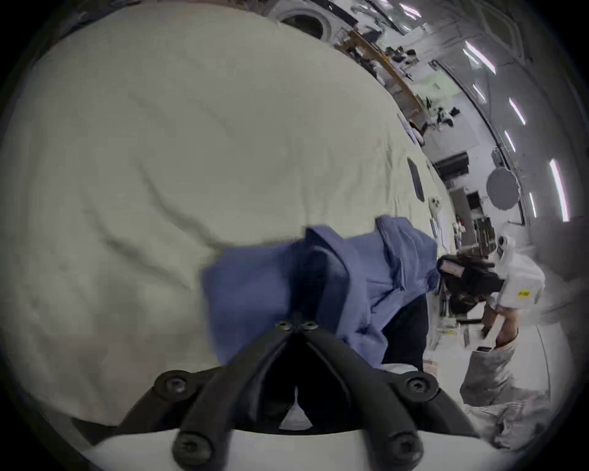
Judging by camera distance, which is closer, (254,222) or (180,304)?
(180,304)

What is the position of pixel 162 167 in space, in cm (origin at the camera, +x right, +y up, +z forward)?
(-11.5, 6.0, 11.6)

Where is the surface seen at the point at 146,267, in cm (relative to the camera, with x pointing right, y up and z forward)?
(-11.2, -2.4, 10.1)

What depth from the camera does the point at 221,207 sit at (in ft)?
0.474

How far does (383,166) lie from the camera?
359 mm

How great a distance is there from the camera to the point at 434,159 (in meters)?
3.223

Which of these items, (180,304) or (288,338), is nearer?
(288,338)

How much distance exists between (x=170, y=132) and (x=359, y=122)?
1.311 ft

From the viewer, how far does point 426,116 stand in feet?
8.413

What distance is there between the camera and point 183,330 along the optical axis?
0.108m

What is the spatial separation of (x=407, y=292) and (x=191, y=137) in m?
0.365

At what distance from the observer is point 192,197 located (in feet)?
0.427

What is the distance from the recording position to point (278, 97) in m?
0.215

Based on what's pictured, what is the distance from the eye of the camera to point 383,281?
228 millimetres

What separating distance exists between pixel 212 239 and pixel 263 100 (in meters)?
0.206

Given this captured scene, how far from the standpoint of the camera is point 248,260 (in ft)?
0.480

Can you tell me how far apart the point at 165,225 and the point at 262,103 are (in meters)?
0.201

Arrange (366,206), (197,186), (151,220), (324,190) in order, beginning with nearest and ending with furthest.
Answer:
(151,220) < (197,186) < (324,190) < (366,206)

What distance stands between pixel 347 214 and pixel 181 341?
0.810ft

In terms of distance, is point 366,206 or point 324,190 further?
point 366,206

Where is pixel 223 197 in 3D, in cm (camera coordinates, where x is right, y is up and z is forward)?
(-6.4, 3.5, 14.7)

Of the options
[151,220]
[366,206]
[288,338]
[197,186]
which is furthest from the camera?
[366,206]

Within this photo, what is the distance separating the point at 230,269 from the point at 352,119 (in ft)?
1.317
